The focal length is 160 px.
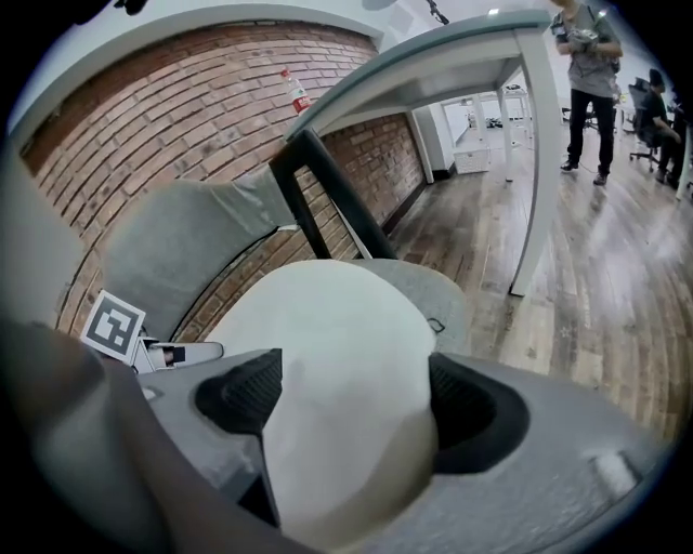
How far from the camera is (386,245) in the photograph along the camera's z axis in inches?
8.92

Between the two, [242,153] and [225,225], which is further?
[242,153]

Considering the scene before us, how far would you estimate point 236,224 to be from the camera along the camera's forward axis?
0.297 metres

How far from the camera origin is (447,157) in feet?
4.040

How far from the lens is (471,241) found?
711 mm

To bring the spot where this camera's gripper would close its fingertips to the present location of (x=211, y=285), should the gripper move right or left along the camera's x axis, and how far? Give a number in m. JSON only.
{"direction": "left", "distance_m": 0.452}

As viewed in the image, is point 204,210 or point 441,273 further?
point 441,273

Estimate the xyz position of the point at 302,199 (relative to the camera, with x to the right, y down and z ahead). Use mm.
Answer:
(-79, -121, 255)

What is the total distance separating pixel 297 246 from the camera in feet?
2.143

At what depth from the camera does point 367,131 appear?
0.787 m

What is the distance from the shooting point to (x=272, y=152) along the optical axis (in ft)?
1.638

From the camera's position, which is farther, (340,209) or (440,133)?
(440,133)

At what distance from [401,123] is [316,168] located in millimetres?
1389

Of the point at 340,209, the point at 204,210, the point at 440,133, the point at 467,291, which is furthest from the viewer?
the point at 440,133

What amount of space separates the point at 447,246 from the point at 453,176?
1.061m

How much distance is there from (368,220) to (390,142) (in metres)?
1.137

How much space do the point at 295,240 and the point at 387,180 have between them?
2.455ft

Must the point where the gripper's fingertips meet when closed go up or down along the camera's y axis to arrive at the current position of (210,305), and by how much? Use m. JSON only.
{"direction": "down", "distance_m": 0.062}

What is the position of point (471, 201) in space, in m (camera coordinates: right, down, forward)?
(0.838, -0.484, 0.924)

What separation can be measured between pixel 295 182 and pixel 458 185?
4.847 ft

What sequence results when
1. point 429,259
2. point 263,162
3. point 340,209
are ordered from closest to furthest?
point 340,209
point 263,162
point 429,259

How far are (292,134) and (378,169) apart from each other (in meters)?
0.579

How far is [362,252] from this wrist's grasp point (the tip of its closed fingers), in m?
0.799

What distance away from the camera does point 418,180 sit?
50.07 inches

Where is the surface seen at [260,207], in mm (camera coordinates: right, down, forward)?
(-170, -124, 278)

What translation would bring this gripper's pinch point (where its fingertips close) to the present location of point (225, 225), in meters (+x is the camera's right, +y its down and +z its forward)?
(-0.256, -0.151, 0.185)

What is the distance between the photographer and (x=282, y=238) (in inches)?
23.66
